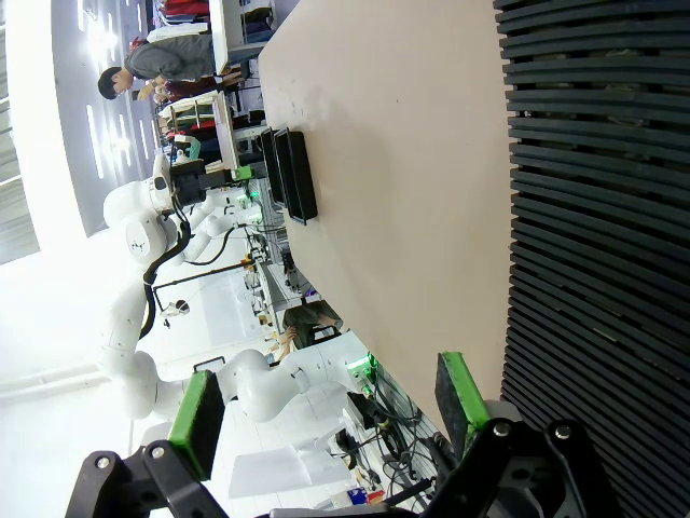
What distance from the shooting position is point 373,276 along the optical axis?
54.9 centimetres

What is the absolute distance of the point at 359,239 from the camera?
1.859 ft

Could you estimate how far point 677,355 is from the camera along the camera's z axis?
0.133 metres

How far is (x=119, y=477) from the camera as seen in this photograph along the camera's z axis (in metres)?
0.083

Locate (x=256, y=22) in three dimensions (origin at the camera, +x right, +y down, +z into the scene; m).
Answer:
(-0.976, -2.665, 3.557)

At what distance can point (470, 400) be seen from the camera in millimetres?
107

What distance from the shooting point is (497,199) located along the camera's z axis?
26.9 centimetres

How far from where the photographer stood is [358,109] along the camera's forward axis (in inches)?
17.67

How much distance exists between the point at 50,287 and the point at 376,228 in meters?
4.359

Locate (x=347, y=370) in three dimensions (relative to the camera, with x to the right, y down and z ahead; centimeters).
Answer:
(0.3, 27.8, 104.9)

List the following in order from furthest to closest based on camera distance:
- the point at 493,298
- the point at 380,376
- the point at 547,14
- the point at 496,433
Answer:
1. the point at 380,376
2. the point at 493,298
3. the point at 547,14
4. the point at 496,433

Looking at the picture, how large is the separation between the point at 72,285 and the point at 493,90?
14.756 feet

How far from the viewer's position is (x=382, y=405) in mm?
1064

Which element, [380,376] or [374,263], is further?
[380,376]

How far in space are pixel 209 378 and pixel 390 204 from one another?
0.346 m

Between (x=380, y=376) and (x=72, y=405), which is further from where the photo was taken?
(x=72, y=405)

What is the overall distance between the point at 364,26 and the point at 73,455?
4.050m
